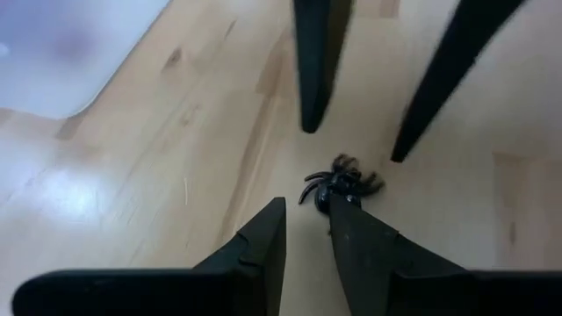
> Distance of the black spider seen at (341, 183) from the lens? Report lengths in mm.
Its depth is about 117 mm.
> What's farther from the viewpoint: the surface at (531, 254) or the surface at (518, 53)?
Probably the surface at (518, 53).
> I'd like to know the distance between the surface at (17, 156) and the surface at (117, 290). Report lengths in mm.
Approximately 178 mm.
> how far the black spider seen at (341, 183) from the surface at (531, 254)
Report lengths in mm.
Roughly 68 mm.
